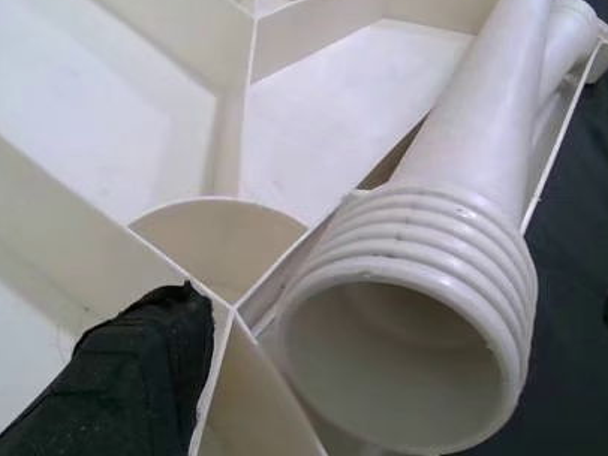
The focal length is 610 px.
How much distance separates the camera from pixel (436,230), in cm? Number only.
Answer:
11.0
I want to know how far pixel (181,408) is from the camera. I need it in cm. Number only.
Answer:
8.7
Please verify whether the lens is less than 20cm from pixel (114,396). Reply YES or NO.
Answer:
YES.
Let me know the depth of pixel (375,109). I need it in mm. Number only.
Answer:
269
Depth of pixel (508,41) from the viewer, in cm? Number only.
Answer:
22.9
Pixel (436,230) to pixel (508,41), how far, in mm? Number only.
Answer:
150
